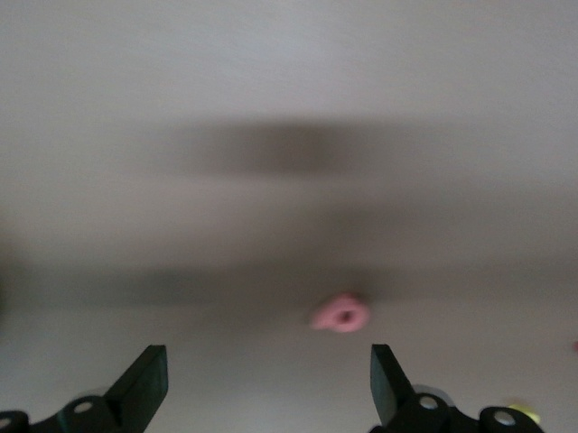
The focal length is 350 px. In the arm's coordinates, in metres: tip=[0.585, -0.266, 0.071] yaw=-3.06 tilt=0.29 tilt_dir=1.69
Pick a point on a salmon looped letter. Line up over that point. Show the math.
Salmon looped letter: pixel (340, 313)
Spot straight below the gripper: (274, 271)
Gap right in the picture ~ 0.045 m
Gap up in the picture ~ -0.032 m
Picture right, in the arm's axes = (cos(yaw), sin(yaw)) = (cos(-3.06), sin(-3.06)) = (-0.997, -0.082)
Picture up, in the arm's axes = (-sin(yaw), cos(yaw)) = (0.082, -0.997)
Move = gap right * picture right + gap up * picture up = 0.045 * (-0.997, -0.082) + (-0.032) * (0.082, -0.997) = (-0.047, 0.028) m
Goal = tip + move = (0.585, -0.266) + (-0.047, 0.028) = (0.538, -0.238) m
Length of the move = sqrt((-0.047)**2 + 0.028**2) = 0.055 m
Already lined up (within 0.02 m)? 0.055 >= 0.02, so no
